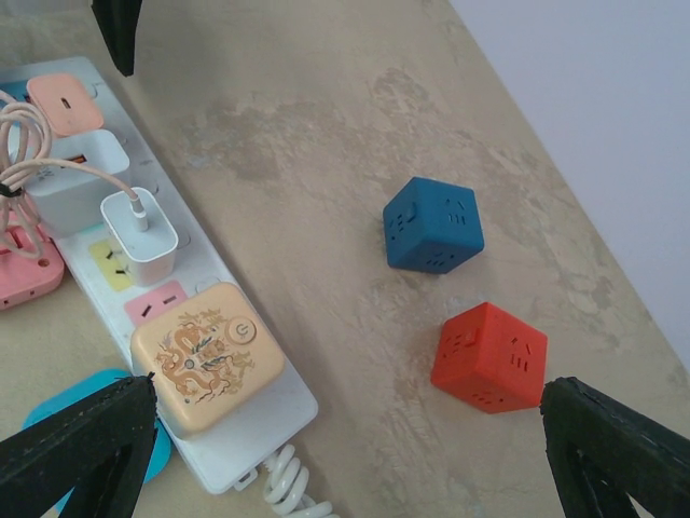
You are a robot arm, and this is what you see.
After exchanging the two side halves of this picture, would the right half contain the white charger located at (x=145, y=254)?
Yes.
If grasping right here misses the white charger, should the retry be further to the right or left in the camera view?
Left.
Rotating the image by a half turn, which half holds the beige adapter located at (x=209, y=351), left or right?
Right.
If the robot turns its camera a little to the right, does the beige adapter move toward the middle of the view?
No.
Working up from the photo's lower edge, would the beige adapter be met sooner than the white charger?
Yes.
